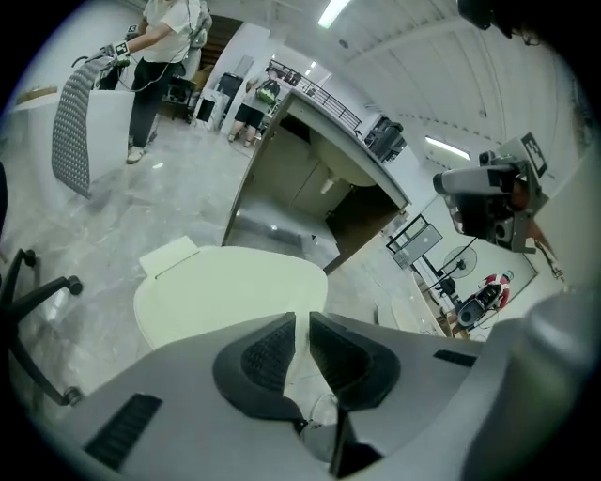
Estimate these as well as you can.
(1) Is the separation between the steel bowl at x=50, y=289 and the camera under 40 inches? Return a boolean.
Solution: I don't see a steel bowl.
